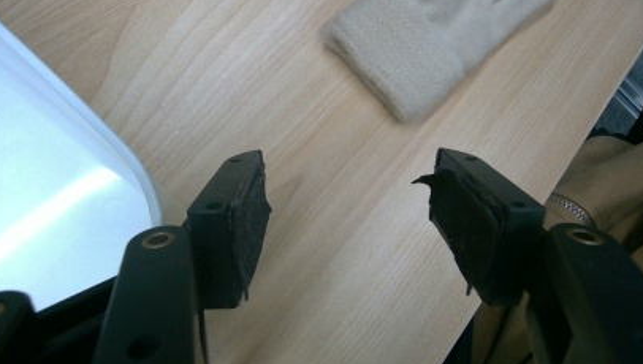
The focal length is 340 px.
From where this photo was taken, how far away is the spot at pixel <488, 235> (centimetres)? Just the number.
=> 7.7
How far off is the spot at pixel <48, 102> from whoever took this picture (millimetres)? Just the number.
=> 167
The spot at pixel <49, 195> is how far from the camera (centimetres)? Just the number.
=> 16.2
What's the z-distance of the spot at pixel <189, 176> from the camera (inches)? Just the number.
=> 7.0
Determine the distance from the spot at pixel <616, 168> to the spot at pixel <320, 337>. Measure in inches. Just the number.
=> 9.4
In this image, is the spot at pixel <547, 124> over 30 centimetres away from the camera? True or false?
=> false
